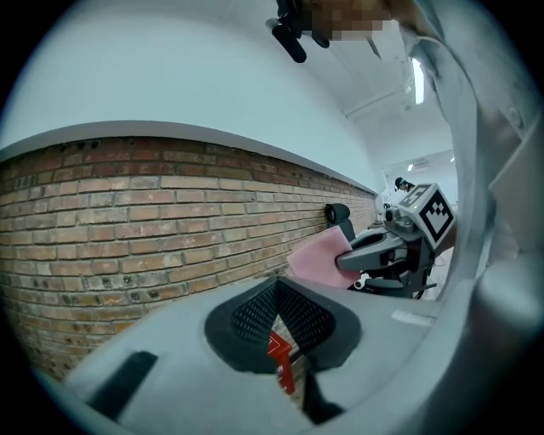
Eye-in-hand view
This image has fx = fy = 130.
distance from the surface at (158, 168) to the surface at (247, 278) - 60.8 cm
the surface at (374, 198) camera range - 266.1 cm
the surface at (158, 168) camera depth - 38.3 cm
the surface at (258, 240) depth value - 63.0 cm
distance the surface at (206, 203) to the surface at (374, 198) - 351.3 cm
